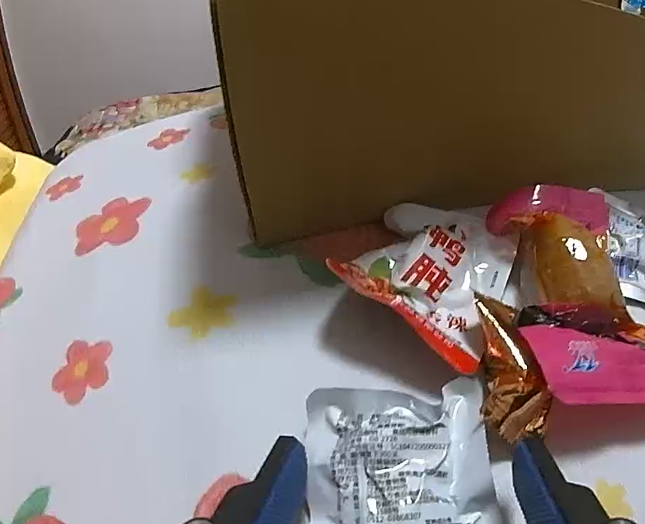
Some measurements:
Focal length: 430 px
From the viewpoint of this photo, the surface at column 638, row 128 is 19 centimeters away.
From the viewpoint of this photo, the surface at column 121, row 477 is 13 centimeters away.
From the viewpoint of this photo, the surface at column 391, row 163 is 19 centimeters away.
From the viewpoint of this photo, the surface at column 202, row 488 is 13 centimeters away.
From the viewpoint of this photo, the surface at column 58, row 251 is 24 centimeters away.
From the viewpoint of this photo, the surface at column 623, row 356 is 12 centimeters away.
